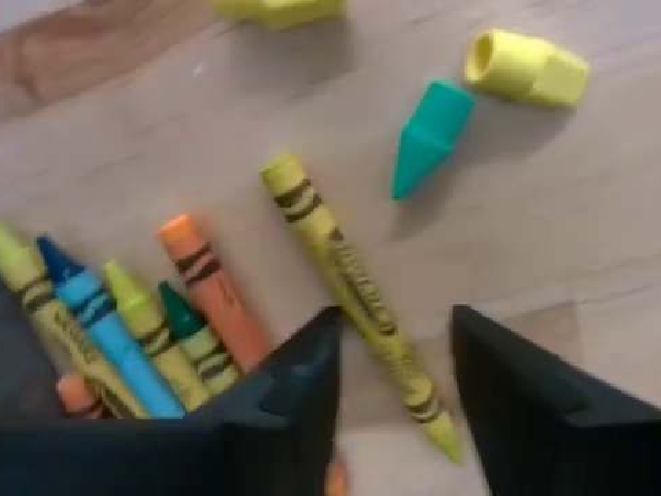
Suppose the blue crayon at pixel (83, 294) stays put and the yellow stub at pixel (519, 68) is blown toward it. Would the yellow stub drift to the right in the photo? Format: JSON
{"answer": "no"}
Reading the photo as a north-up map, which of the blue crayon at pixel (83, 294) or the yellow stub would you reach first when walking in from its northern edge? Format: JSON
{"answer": "the yellow stub"}
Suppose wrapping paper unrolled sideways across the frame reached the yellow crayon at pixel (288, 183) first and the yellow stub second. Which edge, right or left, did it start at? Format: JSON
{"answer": "left"}
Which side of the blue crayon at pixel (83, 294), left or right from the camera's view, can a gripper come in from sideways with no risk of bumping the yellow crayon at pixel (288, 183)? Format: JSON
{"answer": "left"}
